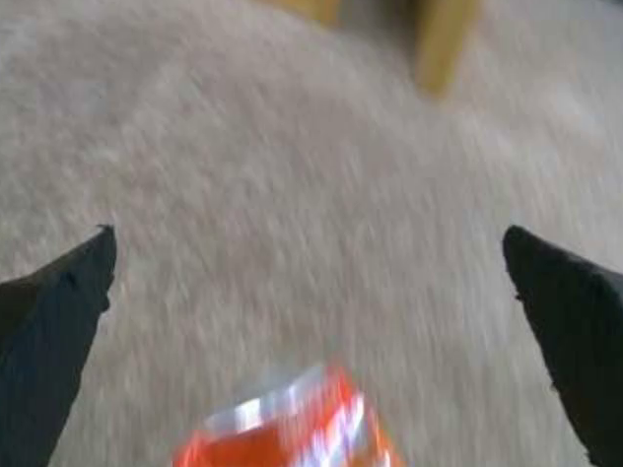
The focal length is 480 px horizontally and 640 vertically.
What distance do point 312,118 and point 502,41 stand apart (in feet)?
1.191

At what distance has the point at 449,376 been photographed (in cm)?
26.0

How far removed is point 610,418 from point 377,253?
0.210 meters

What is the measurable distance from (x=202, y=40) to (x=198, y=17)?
0.032 m

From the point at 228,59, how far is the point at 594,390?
0.343m

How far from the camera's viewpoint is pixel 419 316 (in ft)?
0.919

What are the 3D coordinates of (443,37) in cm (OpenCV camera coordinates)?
(11.8, -13.2, 44.1)

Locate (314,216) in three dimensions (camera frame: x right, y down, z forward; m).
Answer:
(0.002, -0.008, 0.305)

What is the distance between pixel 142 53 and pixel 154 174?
112 millimetres

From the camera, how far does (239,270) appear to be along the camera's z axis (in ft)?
0.846

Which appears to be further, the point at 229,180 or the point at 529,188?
the point at 529,188

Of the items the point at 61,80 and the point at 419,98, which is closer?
the point at 61,80

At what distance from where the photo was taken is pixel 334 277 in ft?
0.912

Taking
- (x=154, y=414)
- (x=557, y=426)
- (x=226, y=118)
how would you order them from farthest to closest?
(x=226, y=118)
(x=557, y=426)
(x=154, y=414)

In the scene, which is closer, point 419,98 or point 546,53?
point 419,98

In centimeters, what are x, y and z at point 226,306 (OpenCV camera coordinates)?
(-4.4, 2.8, 24.1)

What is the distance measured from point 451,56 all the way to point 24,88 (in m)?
0.348

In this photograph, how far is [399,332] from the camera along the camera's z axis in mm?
269

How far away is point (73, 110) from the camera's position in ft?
0.962

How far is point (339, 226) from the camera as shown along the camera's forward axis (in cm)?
30.5

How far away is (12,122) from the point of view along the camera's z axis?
270 mm

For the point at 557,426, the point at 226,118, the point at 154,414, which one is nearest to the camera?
the point at 154,414

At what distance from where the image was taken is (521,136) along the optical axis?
0.469 meters
